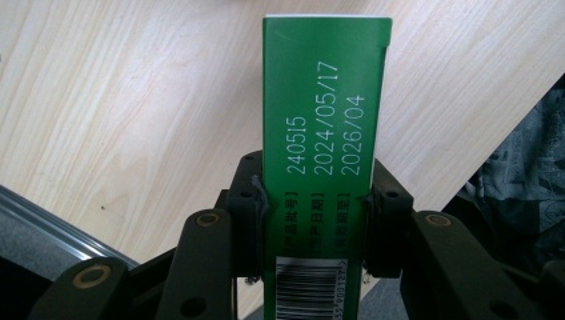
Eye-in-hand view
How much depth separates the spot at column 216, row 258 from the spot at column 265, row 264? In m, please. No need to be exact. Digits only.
0.03

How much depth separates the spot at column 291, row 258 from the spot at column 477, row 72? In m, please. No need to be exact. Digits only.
0.13

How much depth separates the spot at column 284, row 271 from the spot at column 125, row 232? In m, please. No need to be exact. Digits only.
0.18

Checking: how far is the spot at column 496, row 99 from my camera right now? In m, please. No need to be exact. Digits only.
0.22

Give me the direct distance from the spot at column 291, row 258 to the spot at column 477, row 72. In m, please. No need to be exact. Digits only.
0.21

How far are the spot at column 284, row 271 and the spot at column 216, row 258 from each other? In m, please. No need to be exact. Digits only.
0.03

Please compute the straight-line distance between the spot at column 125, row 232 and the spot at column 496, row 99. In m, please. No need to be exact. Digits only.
0.33

